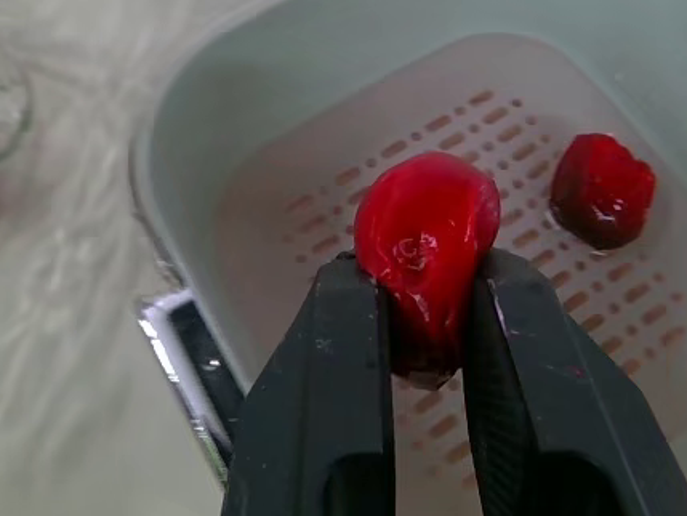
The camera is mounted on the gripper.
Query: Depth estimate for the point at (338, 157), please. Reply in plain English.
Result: The z-distance from the camera to the point at (338, 157) is 19.6 centimeters.
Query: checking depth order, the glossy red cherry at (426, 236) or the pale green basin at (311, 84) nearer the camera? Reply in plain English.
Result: Of the two, the glossy red cherry at (426, 236) and the pale green basin at (311, 84), the one nearest the camera is the glossy red cherry.
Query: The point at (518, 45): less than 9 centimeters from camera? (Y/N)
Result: N
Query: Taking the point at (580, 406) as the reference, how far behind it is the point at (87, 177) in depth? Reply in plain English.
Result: The extra depth of the point at (87, 177) over the point at (580, 406) is 15.4 centimeters.
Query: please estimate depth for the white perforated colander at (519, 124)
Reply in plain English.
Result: The distance between the camera and the white perforated colander at (519, 124) comes out to 19.6 centimeters.
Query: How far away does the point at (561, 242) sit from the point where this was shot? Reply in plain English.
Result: The camera depth at the point at (561, 242) is 19.0 centimeters.
